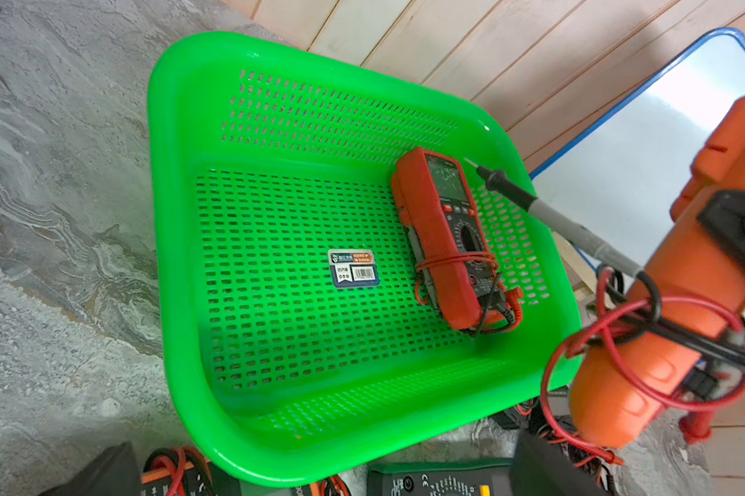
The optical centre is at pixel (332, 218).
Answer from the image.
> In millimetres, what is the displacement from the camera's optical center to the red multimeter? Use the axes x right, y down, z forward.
(128, 58, 349)
